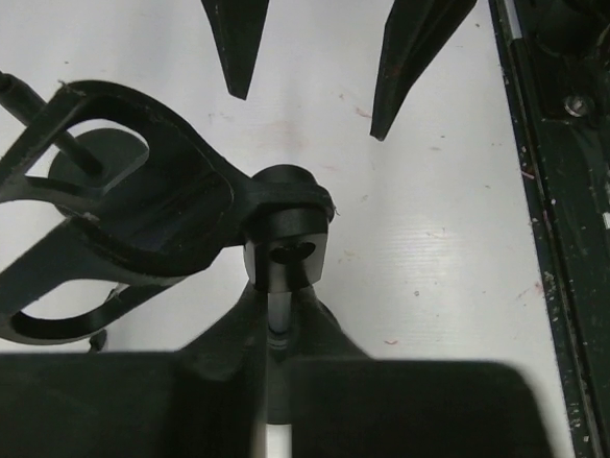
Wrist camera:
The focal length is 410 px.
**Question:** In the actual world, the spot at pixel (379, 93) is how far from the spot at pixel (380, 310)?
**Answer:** 238 millimetres.

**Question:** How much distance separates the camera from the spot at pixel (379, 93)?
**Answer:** 183 millimetres.

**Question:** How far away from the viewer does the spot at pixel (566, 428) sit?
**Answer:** 338 millimetres.

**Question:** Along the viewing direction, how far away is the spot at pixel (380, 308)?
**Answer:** 376 millimetres.

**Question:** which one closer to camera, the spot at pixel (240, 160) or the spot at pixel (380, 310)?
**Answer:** The spot at pixel (380, 310).

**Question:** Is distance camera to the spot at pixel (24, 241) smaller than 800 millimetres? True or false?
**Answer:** True.

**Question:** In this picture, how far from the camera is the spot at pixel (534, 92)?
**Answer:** 451 millimetres.

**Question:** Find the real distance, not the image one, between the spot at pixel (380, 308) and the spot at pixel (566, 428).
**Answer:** 181 millimetres.

